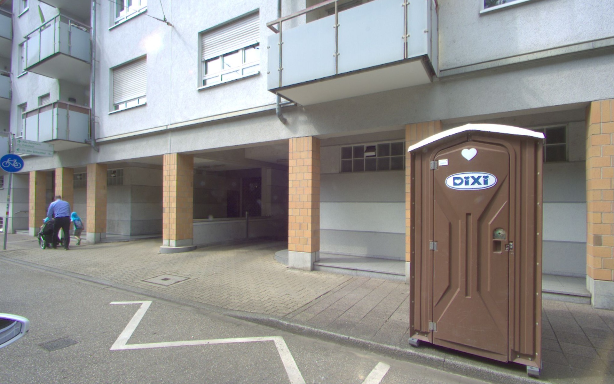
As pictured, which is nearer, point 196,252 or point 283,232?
point 196,252

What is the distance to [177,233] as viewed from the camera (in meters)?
9.07

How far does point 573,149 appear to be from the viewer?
5562 millimetres

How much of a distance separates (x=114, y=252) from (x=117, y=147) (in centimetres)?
357

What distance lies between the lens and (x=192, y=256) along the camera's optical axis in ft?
27.7

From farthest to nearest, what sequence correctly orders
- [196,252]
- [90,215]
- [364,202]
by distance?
[90,215]
[196,252]
[364,202]

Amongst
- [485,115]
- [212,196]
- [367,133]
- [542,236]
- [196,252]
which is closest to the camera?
[542,236]

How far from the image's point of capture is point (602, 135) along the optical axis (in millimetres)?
4364

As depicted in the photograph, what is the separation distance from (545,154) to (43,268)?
9.90 metres

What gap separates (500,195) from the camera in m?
2.86

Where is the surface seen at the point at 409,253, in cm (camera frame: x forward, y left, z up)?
(696, -226, -118)

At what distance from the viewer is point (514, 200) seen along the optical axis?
2.80 meters

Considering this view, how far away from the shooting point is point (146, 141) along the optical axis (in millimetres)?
9824

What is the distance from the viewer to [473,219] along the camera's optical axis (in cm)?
299

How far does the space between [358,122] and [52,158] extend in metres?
13.7

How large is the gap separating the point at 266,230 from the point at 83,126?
751 centimetres

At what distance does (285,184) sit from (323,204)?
235 inches

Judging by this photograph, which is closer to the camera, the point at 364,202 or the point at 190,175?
the point at 364,202

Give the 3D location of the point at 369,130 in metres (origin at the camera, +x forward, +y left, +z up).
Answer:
(6.26, -1.23, 1.29)

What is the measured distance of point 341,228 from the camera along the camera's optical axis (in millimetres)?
7840

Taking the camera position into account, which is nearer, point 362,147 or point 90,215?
point 362,147

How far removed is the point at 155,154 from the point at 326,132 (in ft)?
19.2

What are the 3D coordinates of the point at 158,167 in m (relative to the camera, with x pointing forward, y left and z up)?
(13.54, 6.41, 1.24)
